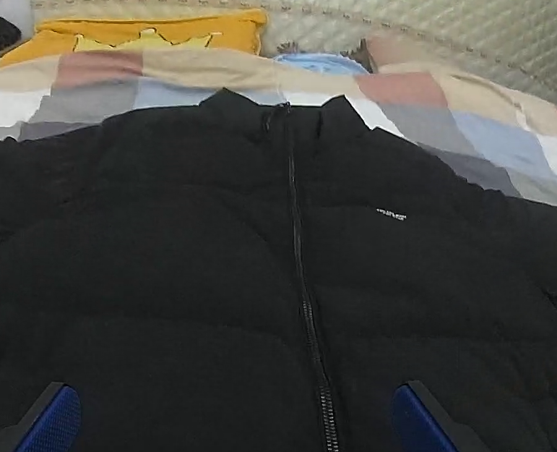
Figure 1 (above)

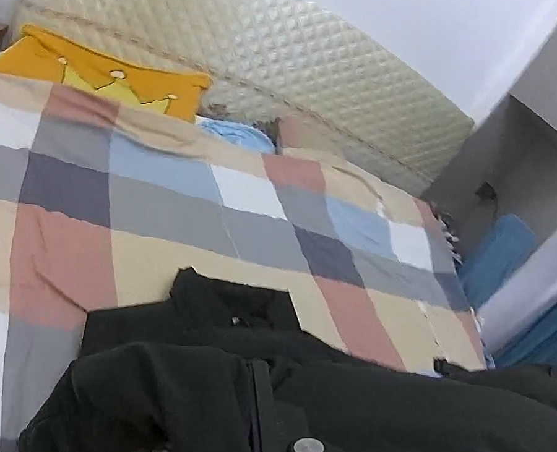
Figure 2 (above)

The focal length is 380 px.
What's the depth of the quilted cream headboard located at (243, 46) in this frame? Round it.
1.15 m.
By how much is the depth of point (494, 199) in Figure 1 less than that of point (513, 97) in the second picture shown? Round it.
0.97 m.
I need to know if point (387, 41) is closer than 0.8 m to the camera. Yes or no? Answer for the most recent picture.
No.
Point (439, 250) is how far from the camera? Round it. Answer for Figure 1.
0.33 m.
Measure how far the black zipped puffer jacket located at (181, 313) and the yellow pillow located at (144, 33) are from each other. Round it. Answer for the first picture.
0.76 m.
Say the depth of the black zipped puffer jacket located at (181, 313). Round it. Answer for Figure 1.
0.23 m.
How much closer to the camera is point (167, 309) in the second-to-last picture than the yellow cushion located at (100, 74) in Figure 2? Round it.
0.67 m.
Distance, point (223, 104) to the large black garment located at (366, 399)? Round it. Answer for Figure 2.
1.24 m.
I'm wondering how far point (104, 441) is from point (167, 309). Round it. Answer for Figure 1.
0.09 m.
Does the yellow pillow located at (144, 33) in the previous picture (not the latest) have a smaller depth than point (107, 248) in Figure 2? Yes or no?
No.
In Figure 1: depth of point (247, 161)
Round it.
0.39 m.
